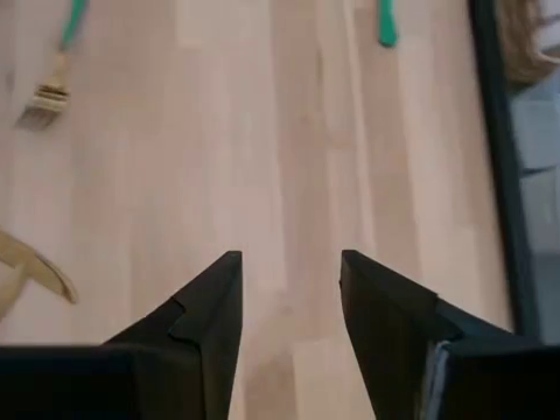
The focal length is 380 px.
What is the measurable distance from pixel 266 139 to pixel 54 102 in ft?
0.634

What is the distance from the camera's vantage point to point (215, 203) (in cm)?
34.7

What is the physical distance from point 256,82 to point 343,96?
9.3cm

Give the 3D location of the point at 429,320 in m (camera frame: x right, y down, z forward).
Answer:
(0.026, 0.019, 0.067)

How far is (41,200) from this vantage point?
30.8 cm

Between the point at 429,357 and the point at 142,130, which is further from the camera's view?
the point at 142,130

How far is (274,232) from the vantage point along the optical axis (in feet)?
1.175

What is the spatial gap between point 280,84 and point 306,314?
8.89 inches

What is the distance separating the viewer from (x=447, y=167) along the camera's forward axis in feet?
1.370

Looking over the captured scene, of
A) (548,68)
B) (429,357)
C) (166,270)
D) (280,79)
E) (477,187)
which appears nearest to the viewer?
(429,357)

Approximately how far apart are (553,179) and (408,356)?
151.0 cm

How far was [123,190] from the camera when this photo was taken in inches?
12.85

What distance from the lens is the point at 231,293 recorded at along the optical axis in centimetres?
7.9

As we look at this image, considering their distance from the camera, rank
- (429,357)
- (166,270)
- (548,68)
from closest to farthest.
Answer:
(429,357)
(166,270)
(548,68)

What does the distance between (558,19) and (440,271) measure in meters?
1.448

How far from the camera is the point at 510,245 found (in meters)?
0.414

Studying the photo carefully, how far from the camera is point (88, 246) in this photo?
1.027 ft

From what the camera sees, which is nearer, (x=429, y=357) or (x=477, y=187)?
(x=429, y=357)

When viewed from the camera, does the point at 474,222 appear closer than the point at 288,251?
No

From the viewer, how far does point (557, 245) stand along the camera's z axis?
1.260m

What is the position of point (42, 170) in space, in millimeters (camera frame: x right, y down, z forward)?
(-204, -34, 311)

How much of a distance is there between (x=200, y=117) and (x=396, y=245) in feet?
0.760

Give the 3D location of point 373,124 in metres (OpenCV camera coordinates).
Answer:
(0.097, -0.090, 0.401)
